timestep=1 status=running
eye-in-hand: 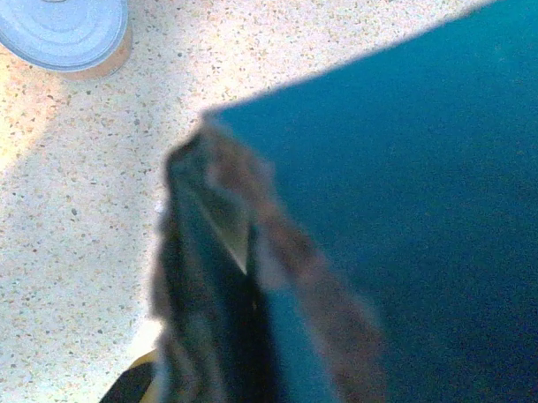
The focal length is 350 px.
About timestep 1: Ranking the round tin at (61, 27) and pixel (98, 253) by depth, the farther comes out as pixel (98, 253).
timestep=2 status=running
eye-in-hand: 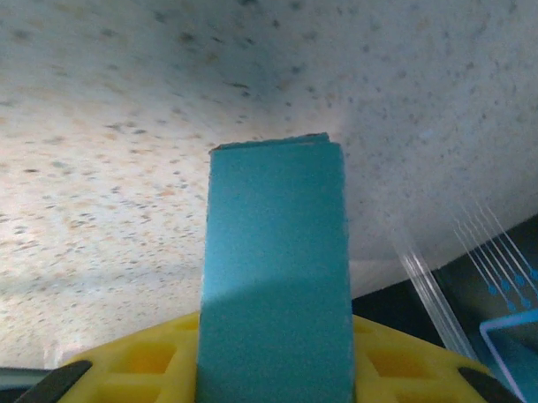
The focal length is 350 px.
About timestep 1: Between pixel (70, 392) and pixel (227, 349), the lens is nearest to pixel (227, 349).
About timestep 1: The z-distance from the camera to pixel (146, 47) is 26.2cm.
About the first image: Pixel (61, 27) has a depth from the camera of 19.2cm.
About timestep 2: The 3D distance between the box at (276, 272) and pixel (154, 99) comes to 5.6cm.
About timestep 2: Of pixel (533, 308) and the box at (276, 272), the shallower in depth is the box at (276, 272).
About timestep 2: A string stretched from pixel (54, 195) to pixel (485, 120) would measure 18.9cm.
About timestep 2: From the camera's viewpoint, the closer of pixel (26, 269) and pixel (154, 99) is pixel (154, 99).
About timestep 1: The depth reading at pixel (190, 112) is 28.0cm.
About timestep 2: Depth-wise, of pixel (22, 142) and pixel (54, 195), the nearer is pixel (22, 142).
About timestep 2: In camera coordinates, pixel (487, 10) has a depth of 10.1cm.
